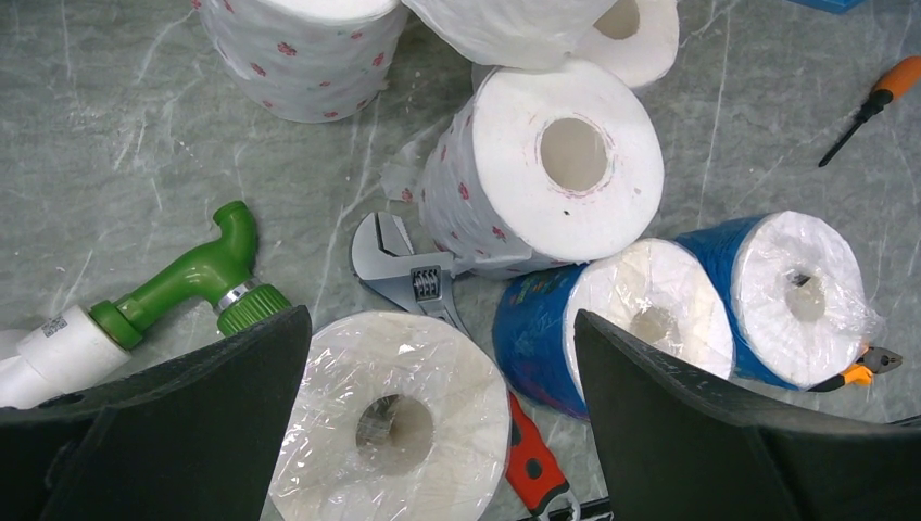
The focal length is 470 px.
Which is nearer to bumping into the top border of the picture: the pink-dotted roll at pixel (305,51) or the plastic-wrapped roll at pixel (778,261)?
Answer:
The pink-dotted roll.
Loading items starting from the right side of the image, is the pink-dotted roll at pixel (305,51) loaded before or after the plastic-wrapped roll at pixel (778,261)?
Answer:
After.
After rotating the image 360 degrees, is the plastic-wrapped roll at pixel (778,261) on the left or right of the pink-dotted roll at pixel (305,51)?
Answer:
Right.
